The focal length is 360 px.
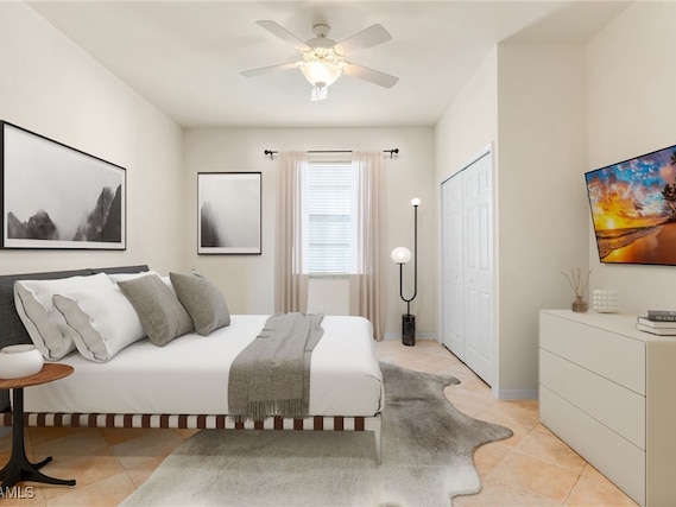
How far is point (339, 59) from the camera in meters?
2.85

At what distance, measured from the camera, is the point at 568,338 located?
228cm

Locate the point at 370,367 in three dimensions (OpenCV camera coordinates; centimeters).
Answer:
(18, 64, 203)

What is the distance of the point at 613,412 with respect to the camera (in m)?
1.88

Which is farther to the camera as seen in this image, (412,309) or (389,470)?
(412,309)

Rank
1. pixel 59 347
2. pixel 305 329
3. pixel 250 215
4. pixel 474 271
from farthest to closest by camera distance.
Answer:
pixel 250 215, pixel 474 271, pixel 305 329, pixel 59 347

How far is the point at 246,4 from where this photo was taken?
2467 millimetres

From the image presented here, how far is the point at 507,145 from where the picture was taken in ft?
9.74

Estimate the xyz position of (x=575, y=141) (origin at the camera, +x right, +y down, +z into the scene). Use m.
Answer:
(1.93, -0.91, 2.96)

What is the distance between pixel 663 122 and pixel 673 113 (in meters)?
0.07

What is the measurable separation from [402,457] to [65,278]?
2.53 metres

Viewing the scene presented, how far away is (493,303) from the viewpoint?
3.12 meters

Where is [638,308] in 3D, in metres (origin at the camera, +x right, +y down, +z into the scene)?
(2.02, 0.37, 2.46)

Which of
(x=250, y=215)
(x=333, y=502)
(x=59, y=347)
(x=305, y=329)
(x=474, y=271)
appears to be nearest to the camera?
(x=333, y=502)

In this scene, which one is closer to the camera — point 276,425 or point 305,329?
point 276,425

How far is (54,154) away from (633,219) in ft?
13.5

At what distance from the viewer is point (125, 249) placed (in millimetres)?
3636

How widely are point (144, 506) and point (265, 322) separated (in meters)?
1.55

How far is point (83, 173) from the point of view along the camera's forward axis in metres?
3.00

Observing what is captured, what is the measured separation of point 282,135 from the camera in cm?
497

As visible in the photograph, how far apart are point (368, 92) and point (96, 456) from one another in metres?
3.78

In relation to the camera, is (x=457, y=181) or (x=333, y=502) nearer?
(x=333, y=502)

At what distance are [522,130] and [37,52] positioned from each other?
3.69 meters
